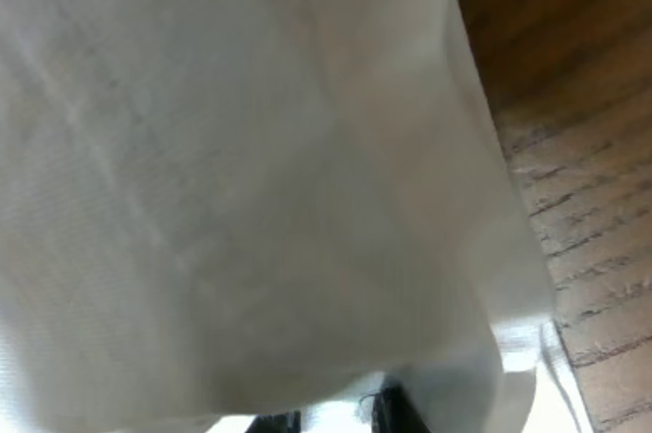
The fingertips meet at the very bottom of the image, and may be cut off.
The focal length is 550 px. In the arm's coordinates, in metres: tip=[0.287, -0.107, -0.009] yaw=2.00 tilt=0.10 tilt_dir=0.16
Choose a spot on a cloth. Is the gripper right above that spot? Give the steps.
Cloth: pixel (165, 219)
Going straight down, the gripper lands at: (333, 417)
Gap right in the picture ~ -0.023 m
Gap up in the picture ~ 0.040 m
Picture right, in the arm's axes = (cos(yaw), sin(yaw)) = (cos(2.00), sin(2.00)) = (-0.416, 0.909)
Picture up, in the arm's axes = (-sin(yaw), cos(yaw)) = (-0.909, -0.416)
Move = gap right * picture right + gap up * picture up = -0.023 * (-0.416, 0.909) + 0.040 * (-0.909, -0.416) = (-0.027, -0.038) m
Target = tip + move = (0.287, -0.107) + (-0.027, -0.038) = (0.260, -0.145) m
Distance to move = sqrt((-0.027)**2 + (-0.038)**2) = 0.047 m
Lined up (within 0.02 m)? 0.047 >= 0.02, so no
